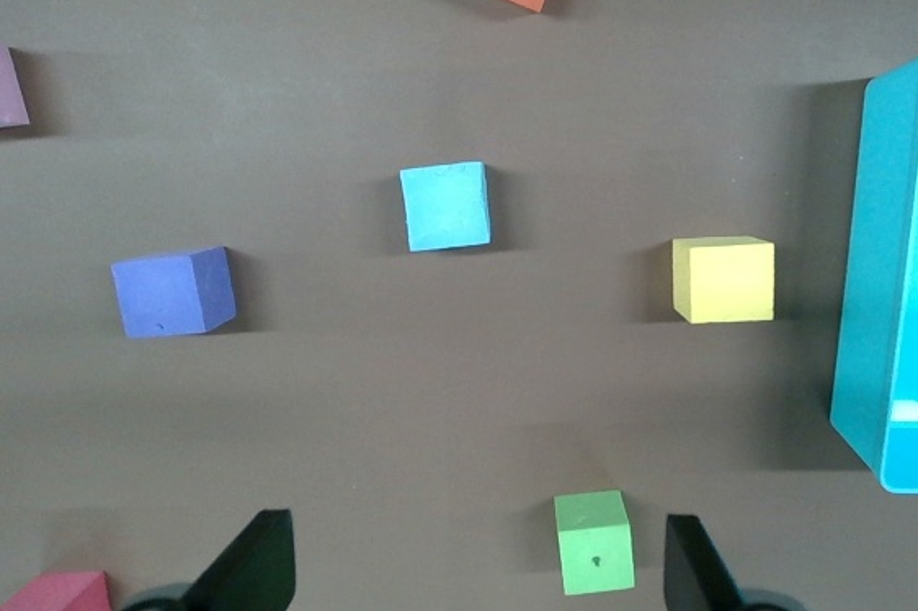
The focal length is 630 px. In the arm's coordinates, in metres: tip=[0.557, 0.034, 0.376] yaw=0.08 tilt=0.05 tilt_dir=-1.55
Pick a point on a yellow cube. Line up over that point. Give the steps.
Yellow cube: pixel (721, 275)
Where the gripper would land: (511, 293)
Gap right in the picture ≈ 0.161 m
Gap up in the picture ≈ 0.021 m
Picture right, in the arm's axes = (cos(yaw), sin(yaw)) = (cos(0.08), sin(0.08)) = (0.997, 0.080)
Picture up, in the arm's axes = (-sin(yaw), cos(yaw)) = (-0.080, 0.997)
Move = gap right · picture right + gap up · picture up = 0.161 · (0.997, 0.080) + 0.021 · (-0.080, 0.997) = (0.159, 0.034) m
Target = tip + move = (0.557, 0.034) + (0.159, 0.034) = (0.716, 0.068) m
Distance to move = √(0.159² + 0.034²) = 0.163 m
Lined up to begin with (within 0.02 m)? 0.163 ≥ 0.02, so no
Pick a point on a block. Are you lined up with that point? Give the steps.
Block: pixel (172, 294)
Where the gripper would land: (511, 293)
Gap right in the picture ≈ -0.257 m
Gap up in the picture ≈ 0.013 m
Picture right, in the arm's axes = (cos(yaw), sin(yaw)) = (cos(0.08), sin(0.08)) = (0.997, 0.080)
Picture up, in the arm's axes = (-sin(yaw), cos(yaw)) = (-0.080, 0.997)
Move = gap right · picture right + gap up · picture up = -0.257 · (0.997, 0.080) + 0.013 · (-0.080, 0.997) = (-0.257, -0.008) m
Target = tip + move = (0.557, 0.034) + (-0.257, -0.008) = (0.300, 0.026) m
Distance to move = √((-0.257)² + (-0.008)²) = 0.257 m
Lined up (within 0.02 m)? 0.257 ≥ 0.02, so no
